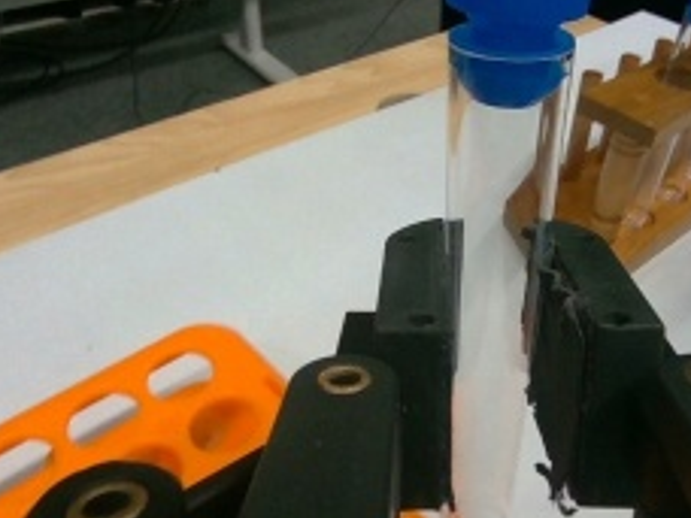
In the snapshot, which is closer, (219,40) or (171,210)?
(171,210)

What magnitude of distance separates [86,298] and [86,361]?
36 millimetres

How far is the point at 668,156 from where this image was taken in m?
0.275

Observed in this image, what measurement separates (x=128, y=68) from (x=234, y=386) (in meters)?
1.790

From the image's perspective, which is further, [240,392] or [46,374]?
[46,374]

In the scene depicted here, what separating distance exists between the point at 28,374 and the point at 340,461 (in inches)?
9.08

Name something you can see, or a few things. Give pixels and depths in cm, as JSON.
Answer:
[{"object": "test tube", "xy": [492, 286], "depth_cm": 7.3}]

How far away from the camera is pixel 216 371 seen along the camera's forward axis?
0.635ft

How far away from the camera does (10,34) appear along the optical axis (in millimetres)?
1930

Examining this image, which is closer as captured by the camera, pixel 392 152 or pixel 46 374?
pixel 46 374

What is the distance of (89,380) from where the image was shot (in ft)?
0.630

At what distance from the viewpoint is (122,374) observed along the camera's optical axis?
0.194 m

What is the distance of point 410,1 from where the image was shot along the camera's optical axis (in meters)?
2.221

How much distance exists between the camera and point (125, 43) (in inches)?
75.63

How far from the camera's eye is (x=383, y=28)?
2.044m

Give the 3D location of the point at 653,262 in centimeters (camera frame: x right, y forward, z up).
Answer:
(14.6, 29.6, -0.2)

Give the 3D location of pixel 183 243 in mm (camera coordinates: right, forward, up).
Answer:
(-73, 311, 7)

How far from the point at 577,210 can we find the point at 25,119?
1585 mm
